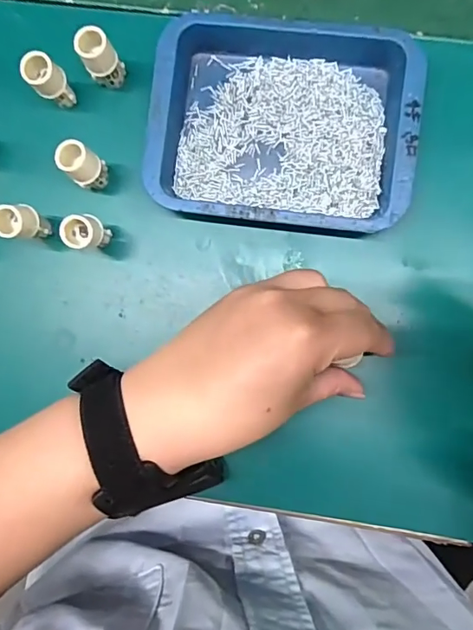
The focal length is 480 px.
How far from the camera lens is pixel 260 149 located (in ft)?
1.003

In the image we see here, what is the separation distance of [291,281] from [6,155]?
0.699 ft

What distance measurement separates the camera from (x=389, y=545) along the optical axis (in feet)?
1.079

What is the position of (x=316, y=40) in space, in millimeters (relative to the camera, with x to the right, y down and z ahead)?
(48, -166, 292)

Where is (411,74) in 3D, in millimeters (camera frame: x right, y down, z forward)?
(101, -139, 281)

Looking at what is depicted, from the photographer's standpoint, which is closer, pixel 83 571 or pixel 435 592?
pixel 435 592

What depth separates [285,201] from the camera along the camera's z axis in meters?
0.300

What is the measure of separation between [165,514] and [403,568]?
0.168 metres

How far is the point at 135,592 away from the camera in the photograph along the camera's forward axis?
27.1 cm

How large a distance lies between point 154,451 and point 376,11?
29.8 cm

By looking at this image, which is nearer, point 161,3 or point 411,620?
point 411,620

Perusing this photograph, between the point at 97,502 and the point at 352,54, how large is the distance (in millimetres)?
290

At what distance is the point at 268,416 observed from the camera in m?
0.234

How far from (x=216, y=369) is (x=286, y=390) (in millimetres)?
35

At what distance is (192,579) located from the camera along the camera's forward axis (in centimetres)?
25.4

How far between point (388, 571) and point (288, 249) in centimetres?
21.3

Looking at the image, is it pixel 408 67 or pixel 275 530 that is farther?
pixel 275 530

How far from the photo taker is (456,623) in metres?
0.263

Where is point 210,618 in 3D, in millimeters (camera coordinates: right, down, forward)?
(-12, 135, 216)

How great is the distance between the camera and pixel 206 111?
307mm

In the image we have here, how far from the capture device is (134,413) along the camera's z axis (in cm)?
23.5

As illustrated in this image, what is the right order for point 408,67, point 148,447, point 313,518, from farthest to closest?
point 313,518
point 408,67
point 148,447

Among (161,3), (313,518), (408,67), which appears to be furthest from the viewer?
(313,518)
